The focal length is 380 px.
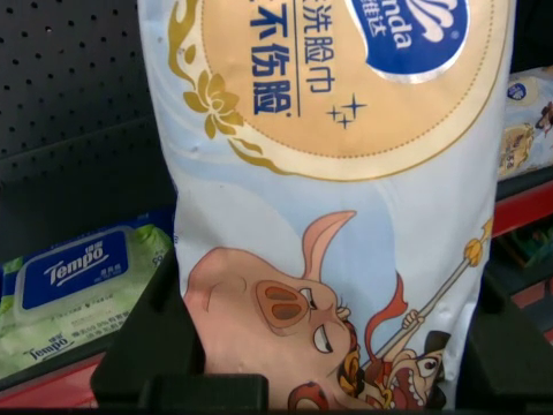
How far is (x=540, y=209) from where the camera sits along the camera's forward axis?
0.449 metres

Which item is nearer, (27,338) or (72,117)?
(27,338)

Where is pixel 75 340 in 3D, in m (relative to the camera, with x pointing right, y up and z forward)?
(-0.179, -0.118, 0.339)

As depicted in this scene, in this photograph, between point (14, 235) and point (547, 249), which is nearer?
point (14, 235)

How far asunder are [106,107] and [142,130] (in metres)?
0.055

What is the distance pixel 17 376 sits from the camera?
0.340m

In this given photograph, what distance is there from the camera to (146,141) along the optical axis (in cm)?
55.6

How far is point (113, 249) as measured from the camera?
1.186 feet

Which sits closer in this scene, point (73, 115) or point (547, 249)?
point (73, 115)

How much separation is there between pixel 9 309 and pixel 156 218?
0.483ft

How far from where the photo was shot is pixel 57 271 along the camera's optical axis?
0.354 meters

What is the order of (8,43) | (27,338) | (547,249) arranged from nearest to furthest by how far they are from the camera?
(27,338) → (8,43) → (547,249)

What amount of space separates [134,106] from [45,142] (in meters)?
0.124

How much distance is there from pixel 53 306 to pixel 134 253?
0.078 m

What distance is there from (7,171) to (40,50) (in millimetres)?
180

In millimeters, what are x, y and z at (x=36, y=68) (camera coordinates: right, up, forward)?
(-279, 161, 447)

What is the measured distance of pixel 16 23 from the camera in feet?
1.354

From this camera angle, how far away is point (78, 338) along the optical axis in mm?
338

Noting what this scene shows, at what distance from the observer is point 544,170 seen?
1.475 feet

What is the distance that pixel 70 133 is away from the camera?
1.681ft

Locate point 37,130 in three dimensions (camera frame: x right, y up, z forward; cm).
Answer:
(-30.8, 9.8, 49.6)

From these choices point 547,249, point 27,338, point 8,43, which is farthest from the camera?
point 547,249

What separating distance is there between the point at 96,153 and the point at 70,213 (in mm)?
105
